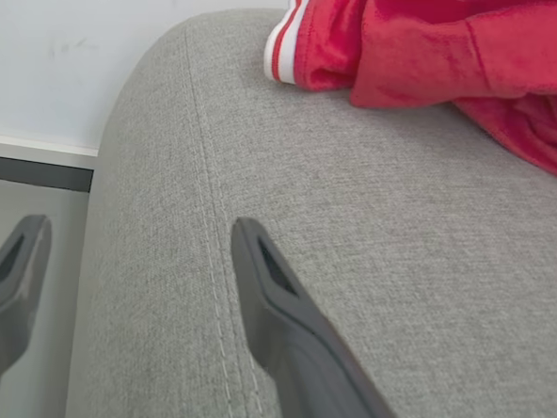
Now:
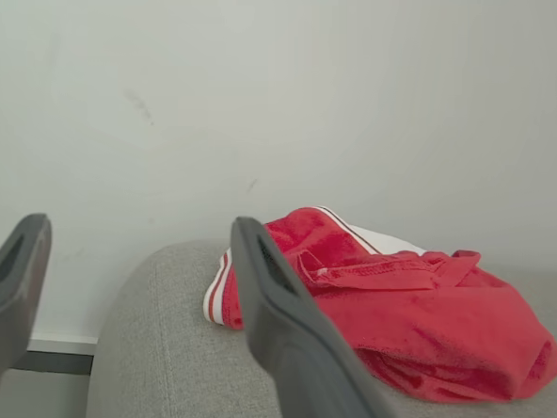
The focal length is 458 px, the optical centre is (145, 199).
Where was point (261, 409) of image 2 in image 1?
[354, 185]
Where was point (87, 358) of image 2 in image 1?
[87, 172]
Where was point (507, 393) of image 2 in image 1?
out of view
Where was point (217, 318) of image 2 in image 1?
[285, 74]
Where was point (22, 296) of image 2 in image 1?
on the gripper
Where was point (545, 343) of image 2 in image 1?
out of view
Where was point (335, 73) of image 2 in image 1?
out of view
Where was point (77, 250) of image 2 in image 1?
[78, 37]
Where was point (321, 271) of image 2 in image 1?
out of view
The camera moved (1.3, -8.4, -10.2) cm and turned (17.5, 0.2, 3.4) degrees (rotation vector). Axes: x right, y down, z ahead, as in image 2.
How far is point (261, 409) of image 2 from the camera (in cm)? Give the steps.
In image 1: (354, 185)
Lens distortion: small
With the camera's turn undone = (354, 185) rotated by (-17.5, -0.2, -3.4) degrees = (362, 315)
Parallax in x = 362 - 261 = 101 px
Pixels from centre = 362 - 145 = 217 px
Depth = (focal length · move right - pixels from centre · move ahead) / parallax = (458 · 1.3 - 217 · (-10.2)) / 101 = (595.4 - (-2213.4)) / 101 = 2808.8 / 101 = 27.8 cm
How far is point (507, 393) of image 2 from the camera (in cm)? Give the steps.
In image 1: out of view, so can't triangulate
Estimated depth ≈ 25.9 cm
